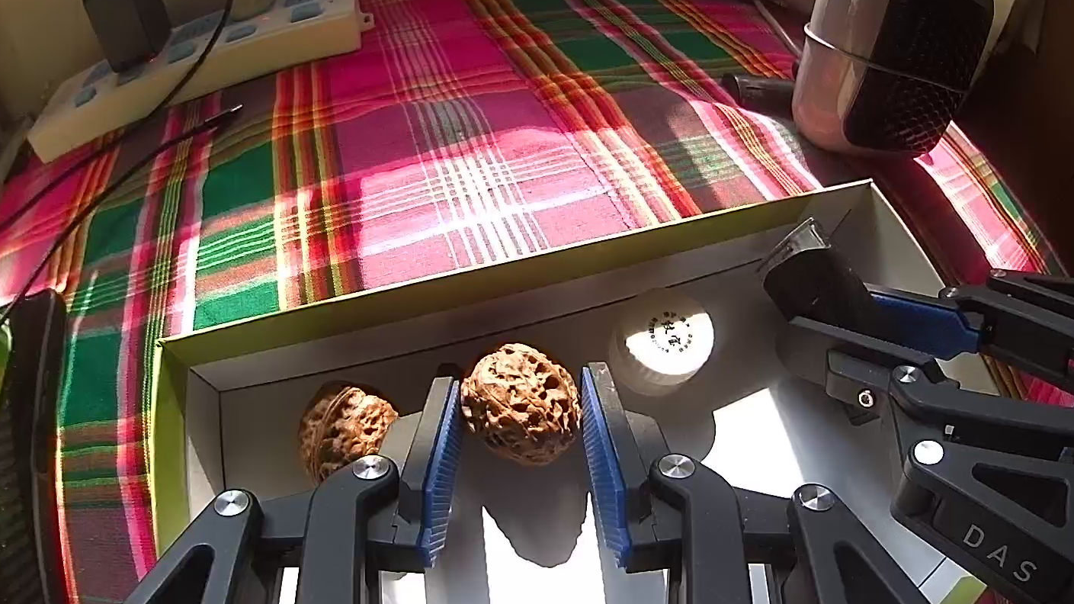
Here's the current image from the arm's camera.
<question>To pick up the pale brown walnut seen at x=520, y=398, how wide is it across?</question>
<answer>~29 mm</answer>
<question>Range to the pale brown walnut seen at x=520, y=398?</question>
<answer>~102 mm</answer>
